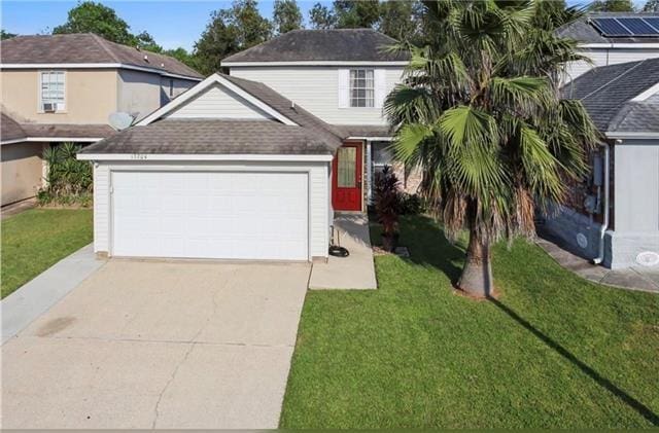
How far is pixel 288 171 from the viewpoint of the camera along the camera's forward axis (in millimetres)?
12797

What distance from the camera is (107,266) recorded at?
1267cm

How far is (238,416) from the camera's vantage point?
675 centimetres

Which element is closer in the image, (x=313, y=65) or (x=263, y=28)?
(x=313, y=65)

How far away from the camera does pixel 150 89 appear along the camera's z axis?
24016mm

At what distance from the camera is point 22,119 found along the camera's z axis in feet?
70.1

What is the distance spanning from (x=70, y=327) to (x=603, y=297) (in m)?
9.84

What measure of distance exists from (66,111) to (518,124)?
18023 millimetres

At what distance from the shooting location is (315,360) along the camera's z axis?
26.7ft

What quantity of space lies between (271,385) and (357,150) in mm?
12673

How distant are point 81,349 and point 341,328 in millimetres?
4155

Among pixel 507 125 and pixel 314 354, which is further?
pixel 507 125

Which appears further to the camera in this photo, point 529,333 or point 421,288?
point 421,288

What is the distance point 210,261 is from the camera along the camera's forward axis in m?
13.0

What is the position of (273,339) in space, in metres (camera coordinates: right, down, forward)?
(-0.92, 2.02, 8.88)

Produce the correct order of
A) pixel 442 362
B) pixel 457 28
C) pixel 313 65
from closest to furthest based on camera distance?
pixel 442 362
pixel 457 28
pixel 313 65

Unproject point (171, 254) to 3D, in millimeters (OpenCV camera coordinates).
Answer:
(-3833, 924, 13164)

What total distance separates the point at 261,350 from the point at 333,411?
2.08 meters

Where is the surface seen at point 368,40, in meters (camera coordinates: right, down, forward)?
(1.46, -6.65, 20.50)

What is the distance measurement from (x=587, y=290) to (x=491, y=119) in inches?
164

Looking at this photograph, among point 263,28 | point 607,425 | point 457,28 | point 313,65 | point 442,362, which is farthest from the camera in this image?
point 263,28

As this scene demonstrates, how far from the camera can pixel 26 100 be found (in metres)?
21.4

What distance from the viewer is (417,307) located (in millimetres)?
10203
